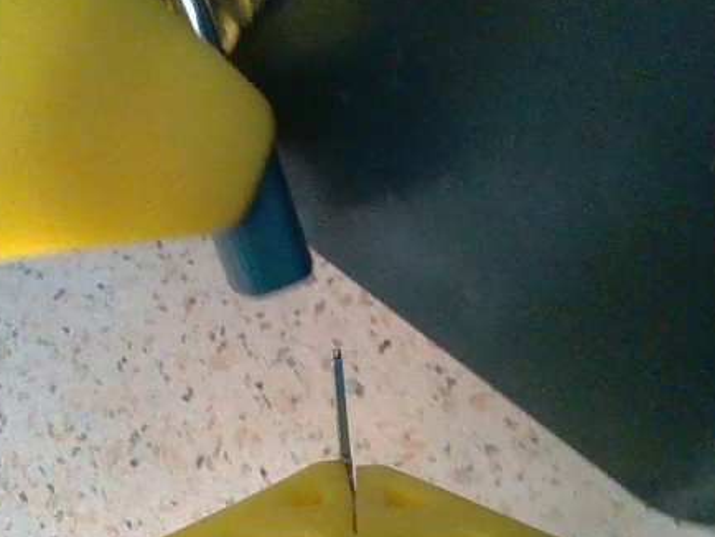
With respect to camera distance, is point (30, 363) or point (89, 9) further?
point (30, 363)

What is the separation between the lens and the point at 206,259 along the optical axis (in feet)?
0.585

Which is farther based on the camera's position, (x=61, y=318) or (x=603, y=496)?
(x=61, y=318)

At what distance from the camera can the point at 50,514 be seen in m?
0.163

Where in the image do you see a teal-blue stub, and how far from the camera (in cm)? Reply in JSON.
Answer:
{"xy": [264, 242], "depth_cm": 8.3}

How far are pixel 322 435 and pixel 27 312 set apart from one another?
10.5cm

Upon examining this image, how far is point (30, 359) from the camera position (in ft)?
0.607

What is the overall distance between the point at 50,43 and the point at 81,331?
14.8cm

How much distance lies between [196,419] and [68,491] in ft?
0.131

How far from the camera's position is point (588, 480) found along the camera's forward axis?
12.7cm

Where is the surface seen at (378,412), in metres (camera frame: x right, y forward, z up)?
(0.005, 0.146, -0.032)

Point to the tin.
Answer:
(559,106)

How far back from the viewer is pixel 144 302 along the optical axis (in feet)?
0.589

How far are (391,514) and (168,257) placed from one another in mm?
126

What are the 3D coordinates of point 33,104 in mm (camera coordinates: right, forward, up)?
(-26, 51, 13)

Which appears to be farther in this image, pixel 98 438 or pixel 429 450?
pixel 98 438

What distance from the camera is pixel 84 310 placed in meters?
0.185

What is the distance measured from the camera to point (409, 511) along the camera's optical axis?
0.252 ft

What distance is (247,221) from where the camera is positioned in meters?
0.081

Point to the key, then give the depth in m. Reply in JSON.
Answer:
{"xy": [341, 410], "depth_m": 0.149}
